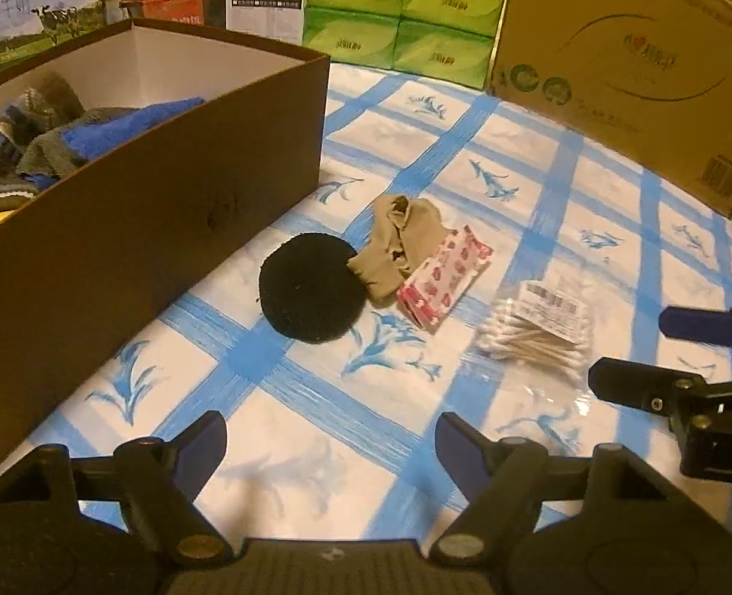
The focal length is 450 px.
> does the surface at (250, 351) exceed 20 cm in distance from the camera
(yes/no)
yes
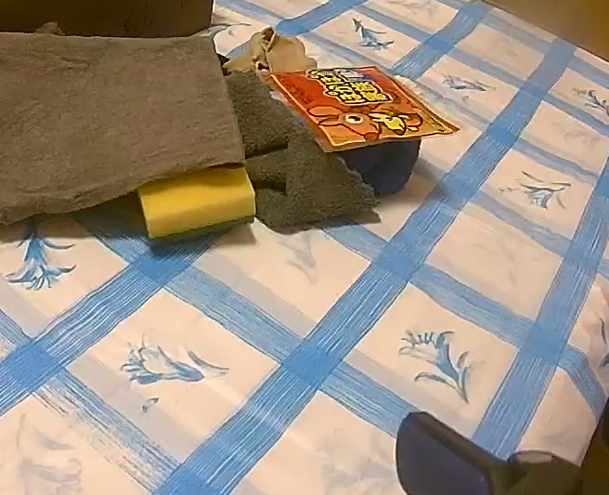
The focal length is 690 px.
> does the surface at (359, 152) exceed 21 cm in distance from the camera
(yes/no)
yes
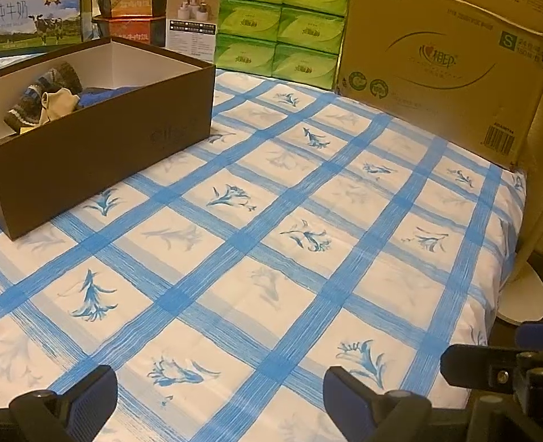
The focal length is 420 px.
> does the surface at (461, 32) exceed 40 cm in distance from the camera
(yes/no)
yes
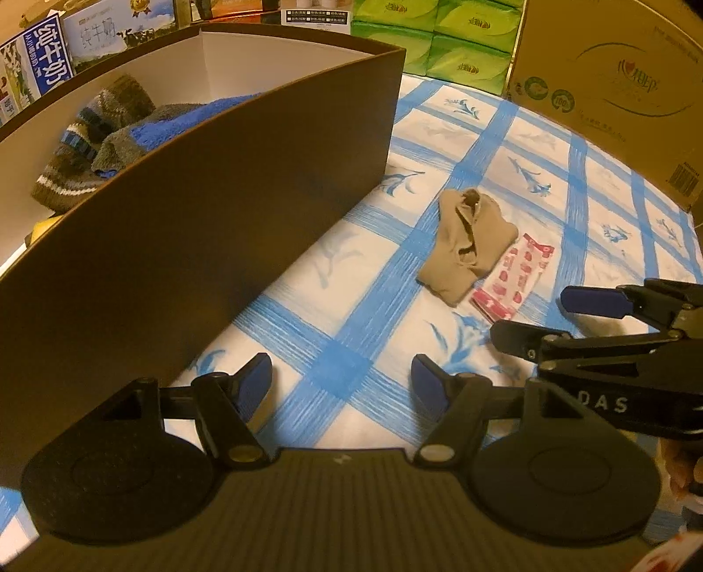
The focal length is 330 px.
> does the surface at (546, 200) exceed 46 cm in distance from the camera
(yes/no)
no
